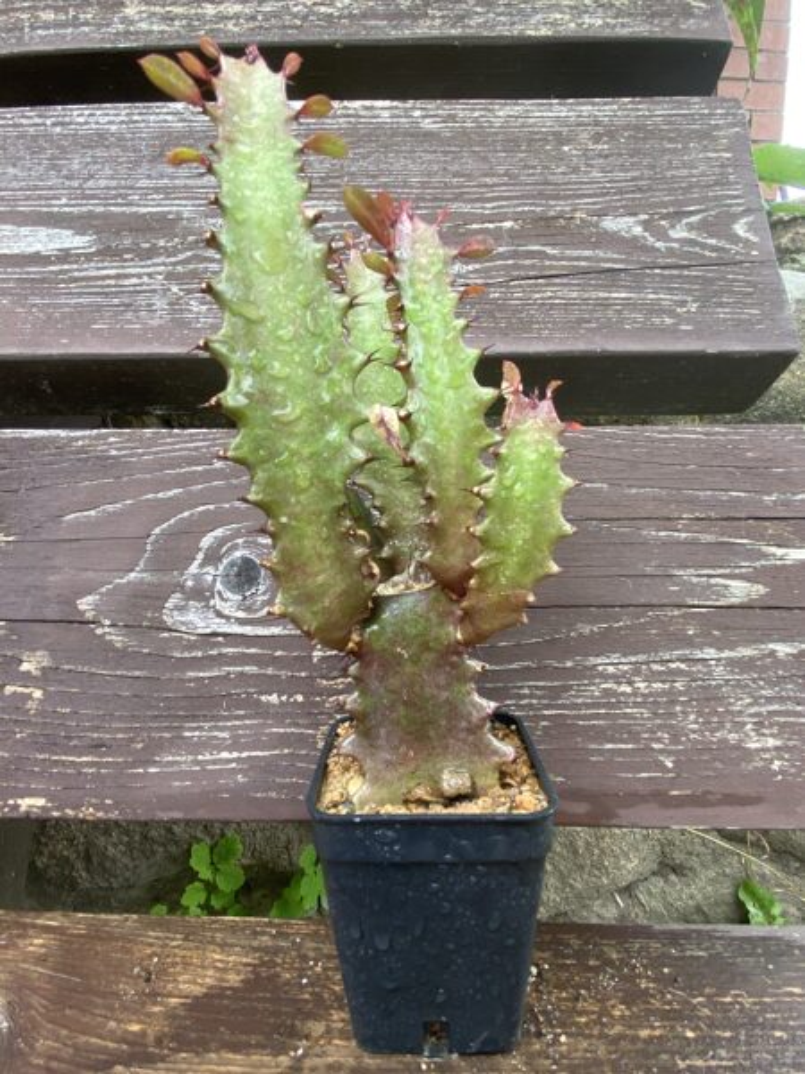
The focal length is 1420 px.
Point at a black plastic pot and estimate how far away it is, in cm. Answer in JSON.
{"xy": [433, 920], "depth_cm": 36.2}
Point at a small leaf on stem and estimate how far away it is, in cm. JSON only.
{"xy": [367, 213], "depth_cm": 35.8}
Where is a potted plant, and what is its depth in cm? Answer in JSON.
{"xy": [385, 561], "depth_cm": 38.2}
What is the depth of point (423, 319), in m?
0.355
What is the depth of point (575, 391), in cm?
51.0
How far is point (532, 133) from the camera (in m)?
0.524
